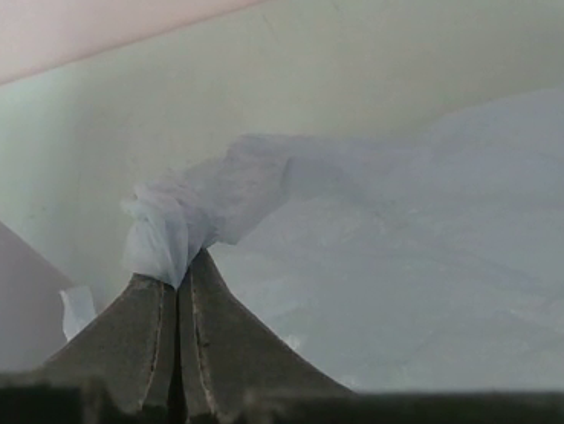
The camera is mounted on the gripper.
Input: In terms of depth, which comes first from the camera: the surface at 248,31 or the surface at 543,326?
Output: the surface at 543,326
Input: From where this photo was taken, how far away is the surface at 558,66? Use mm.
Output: 638 mm
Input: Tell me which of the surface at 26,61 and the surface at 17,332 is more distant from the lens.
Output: the surface at 26,61
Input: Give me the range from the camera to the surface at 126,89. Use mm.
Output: 830 mm
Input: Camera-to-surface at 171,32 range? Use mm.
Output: 852 mm
